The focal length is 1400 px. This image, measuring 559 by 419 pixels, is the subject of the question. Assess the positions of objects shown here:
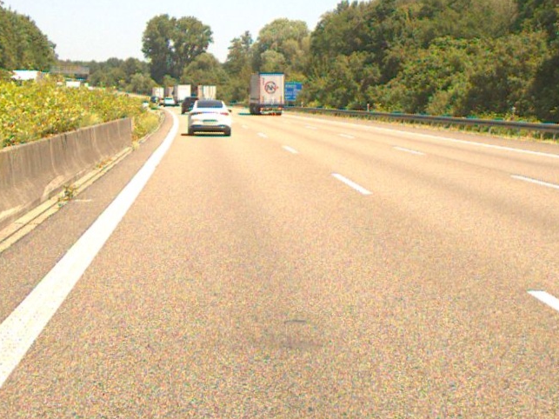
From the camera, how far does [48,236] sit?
15.7 meters

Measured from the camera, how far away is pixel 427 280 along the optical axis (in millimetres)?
12264

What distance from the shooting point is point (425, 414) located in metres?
7.13

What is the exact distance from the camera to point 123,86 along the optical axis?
159 feet

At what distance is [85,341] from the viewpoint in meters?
9.04

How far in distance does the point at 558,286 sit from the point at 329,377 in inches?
175

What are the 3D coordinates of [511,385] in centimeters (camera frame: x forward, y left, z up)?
(773, -126, -90)

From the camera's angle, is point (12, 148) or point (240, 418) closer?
point (240, 418)

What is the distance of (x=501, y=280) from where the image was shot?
12282mm

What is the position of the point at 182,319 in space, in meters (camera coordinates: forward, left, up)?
(10.02, 0.69, -0.74)

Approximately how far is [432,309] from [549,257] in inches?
151

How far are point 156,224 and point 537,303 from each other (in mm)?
7425

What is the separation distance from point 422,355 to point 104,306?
9.38 feet

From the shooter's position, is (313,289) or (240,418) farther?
(313,289)

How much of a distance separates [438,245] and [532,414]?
7972 mm

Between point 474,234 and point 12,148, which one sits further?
point 12,148

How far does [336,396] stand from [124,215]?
11633mm

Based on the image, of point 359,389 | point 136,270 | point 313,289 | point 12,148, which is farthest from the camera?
point 12,148

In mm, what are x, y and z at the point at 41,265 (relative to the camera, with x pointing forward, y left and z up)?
(12968, 2193, -490)

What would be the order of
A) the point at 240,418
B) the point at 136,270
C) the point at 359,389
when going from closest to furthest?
the point at 240,418
the point at 359,389
the point at 136,270

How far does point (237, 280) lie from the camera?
12109 mm

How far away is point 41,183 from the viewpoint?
20.9m

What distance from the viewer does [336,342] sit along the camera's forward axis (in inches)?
359
